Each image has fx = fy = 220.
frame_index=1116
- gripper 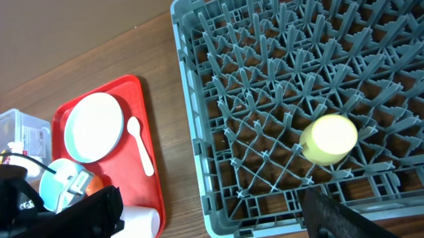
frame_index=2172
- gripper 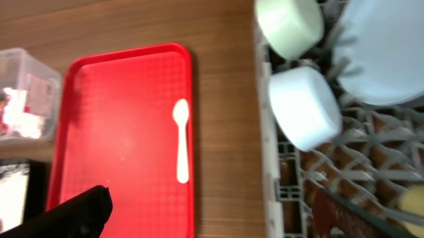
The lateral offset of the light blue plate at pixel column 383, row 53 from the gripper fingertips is 23.3 cm to the right.
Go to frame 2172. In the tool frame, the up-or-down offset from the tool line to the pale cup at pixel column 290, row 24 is 6.7 cm up.
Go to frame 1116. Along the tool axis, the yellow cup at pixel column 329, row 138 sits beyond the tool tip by 18.5 cm.
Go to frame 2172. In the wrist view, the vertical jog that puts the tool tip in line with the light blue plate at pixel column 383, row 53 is 3.2 cm up.
